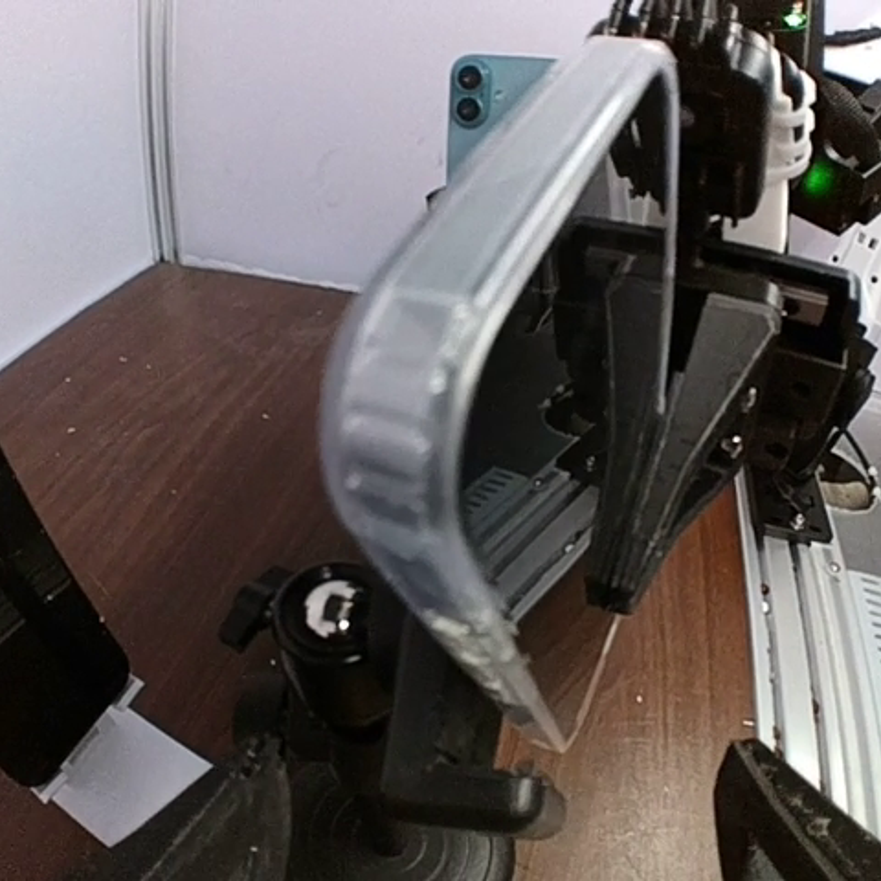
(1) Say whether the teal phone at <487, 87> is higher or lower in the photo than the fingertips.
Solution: higher
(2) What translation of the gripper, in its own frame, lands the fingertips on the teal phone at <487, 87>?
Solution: left: 0.9 cm, up: 14.8 cm and forward: 27.8 cm
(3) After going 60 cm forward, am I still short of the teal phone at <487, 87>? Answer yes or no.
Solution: no
